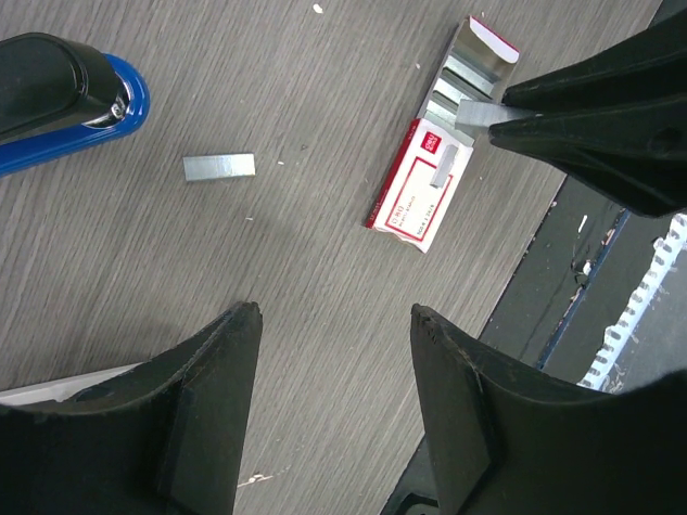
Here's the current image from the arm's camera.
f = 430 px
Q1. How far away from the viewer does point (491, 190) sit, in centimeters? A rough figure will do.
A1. 27 centimeters

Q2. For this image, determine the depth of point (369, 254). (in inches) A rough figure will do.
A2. 10 inches

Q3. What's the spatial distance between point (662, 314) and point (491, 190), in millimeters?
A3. 196 millimeters

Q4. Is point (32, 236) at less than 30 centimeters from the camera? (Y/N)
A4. Y

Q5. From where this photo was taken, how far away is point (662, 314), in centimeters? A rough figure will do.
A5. 34 centimeters

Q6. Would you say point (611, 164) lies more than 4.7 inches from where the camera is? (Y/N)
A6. Y

